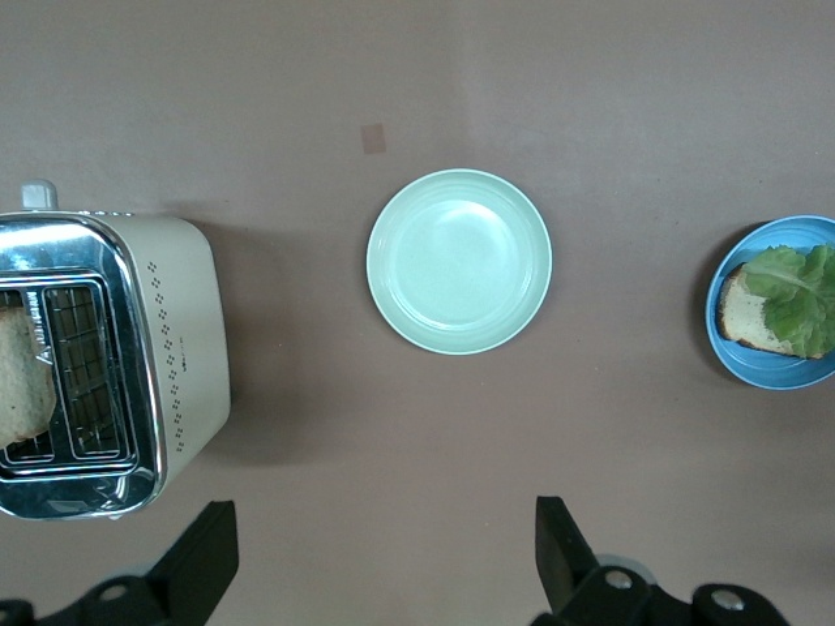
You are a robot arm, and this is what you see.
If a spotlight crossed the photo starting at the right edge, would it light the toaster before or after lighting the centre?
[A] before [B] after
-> B
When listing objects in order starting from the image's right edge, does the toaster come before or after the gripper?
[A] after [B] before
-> A
